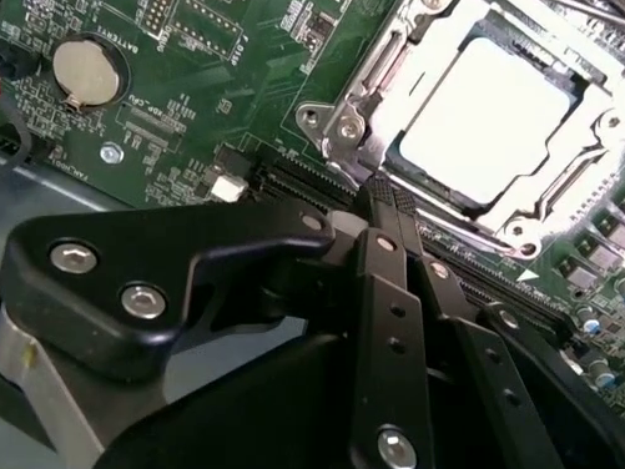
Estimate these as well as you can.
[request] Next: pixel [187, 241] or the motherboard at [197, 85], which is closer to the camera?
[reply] pixel [187, 241]
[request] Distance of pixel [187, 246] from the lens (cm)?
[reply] 8.8
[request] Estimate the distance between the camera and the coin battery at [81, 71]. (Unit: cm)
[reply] 15.6
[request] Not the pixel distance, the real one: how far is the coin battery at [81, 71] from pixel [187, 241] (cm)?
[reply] 9.7
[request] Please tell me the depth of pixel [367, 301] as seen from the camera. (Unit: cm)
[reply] 9.0
